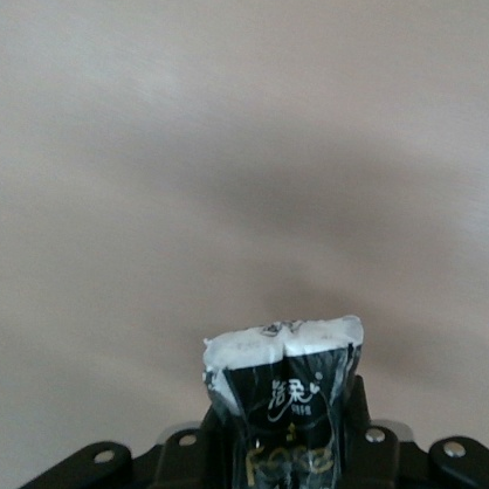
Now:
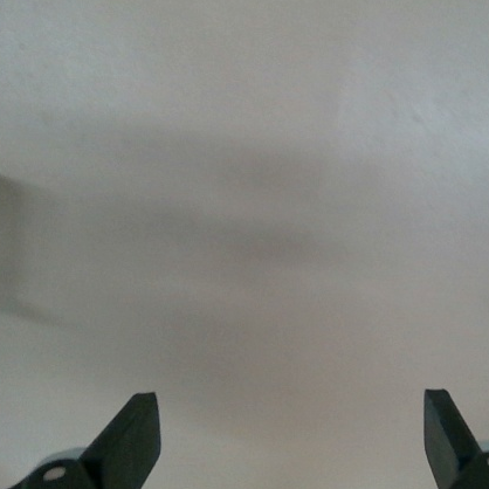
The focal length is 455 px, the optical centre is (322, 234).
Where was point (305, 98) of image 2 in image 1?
[391, 209]
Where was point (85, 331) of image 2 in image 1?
out of view
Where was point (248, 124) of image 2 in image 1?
[259, 241]
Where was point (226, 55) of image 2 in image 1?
[236, 93]
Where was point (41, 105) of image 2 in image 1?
out of view
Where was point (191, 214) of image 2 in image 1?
[123, 392]
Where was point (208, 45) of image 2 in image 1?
[204, 67]
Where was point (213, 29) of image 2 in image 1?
[218, 37]
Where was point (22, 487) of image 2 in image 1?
on the gripper
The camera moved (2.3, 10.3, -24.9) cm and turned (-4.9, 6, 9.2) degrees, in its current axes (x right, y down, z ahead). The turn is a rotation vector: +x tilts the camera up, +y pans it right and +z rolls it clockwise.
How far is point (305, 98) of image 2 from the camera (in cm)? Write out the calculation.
Match in image 1: (391, 209)
Lens distortion: small
Corrected for the turn = (391, 209) rotated by (4.9, -6, -9.2) degrees = (335, 163)
Shift in y = 163 - 98 = 65 px
Pixels from centre = 163 - 234 = -71 px
Depth = (focal length * move down - pixels from centre * move ahead) / shift = (455 * 10.3 - (-71) * (-24.9)) / 65 = (4686.5 - 1767.9) / 65 = 2918.6 / 65 = 44.9 cm
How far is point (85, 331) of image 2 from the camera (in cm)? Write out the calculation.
Match in image 1: out of view, so can't triangulate
Estimated depth ≈ 52.4 cm
